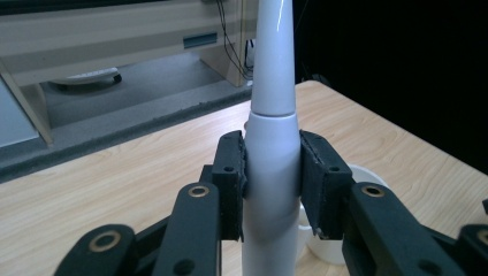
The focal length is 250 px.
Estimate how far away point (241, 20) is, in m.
1.47
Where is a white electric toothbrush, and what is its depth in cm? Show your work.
Location: (272, 139)
Edges: (245, 137), (298, 138)
Size in the image = √((298 - 245)² + (138 - 137)²) = 53 px
Real size ≈ 2.0 cm
Depth = focal length × real size / size in the image = 250 × 2.0 / 53 = 9.4 cm
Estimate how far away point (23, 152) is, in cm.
117.6
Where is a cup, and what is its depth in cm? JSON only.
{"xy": [326, 250], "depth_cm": 27.9}
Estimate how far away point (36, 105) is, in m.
1.25
